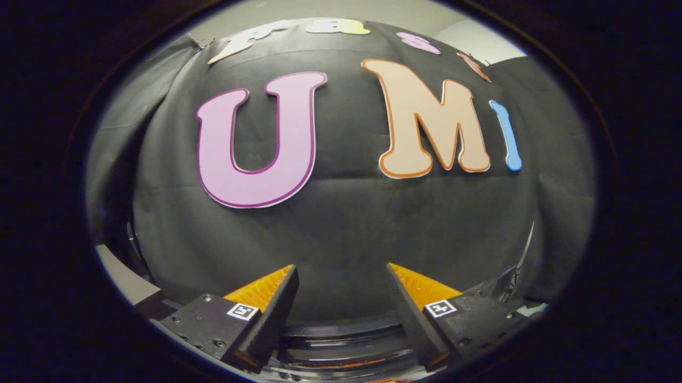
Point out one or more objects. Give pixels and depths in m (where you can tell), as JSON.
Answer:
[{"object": "small square marker", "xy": [242, 311], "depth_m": 0.058}, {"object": "washing machine", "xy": [341, 341]}, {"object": "light grey room wall", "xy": [331, 10]}]

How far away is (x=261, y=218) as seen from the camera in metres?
0.29

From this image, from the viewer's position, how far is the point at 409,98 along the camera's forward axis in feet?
0.97

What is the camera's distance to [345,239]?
0.31 meters

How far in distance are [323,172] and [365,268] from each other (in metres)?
0.23

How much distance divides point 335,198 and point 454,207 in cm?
26.1

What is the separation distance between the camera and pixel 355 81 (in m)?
0.29

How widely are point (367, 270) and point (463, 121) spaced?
455 millimetres

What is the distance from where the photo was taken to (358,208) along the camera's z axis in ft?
1.02

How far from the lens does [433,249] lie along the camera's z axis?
0.33 meters

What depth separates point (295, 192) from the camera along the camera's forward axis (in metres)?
0.29

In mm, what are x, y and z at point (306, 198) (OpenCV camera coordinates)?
(-68, -1, 300)

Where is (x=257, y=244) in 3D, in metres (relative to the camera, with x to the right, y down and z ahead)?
(-0.171, 0.102, 0.297)

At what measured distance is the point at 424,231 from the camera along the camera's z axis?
328 millimetres

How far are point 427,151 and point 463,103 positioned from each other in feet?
0.78
